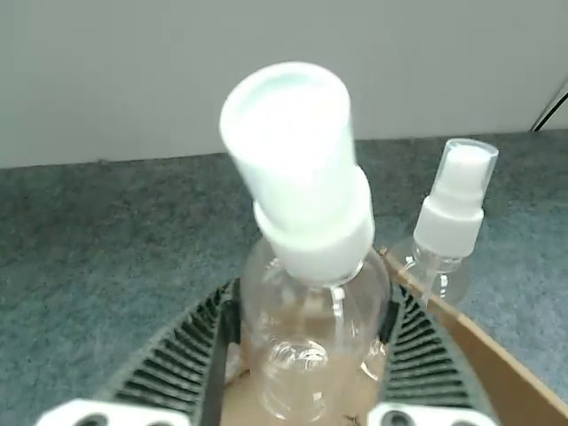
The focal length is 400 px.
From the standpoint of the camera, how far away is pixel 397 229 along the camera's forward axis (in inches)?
11.98

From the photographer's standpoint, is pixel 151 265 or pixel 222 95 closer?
pixel 151 265

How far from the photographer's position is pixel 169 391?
3.10 inches

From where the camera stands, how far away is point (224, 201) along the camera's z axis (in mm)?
314

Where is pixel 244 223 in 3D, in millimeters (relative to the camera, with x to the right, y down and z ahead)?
(-37, 7, 300)

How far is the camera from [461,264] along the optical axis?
0.529 feet

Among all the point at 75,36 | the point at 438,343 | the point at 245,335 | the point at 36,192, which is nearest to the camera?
the point at 438,343

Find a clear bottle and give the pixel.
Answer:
[311,329]

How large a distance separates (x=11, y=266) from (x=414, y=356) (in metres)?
0.275

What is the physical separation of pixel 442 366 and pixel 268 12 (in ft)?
0.857

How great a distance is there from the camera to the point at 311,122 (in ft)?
0.191

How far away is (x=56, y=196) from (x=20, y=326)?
10.9 cm

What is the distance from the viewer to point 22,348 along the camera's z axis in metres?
0.228

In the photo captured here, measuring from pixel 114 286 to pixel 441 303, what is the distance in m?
0.198

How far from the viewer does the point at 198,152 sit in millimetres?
351

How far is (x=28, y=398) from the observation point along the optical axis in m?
0.210

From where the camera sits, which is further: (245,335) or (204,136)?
(204,136)

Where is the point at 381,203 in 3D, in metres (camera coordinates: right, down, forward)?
(0.070, -0.008, 0.322)
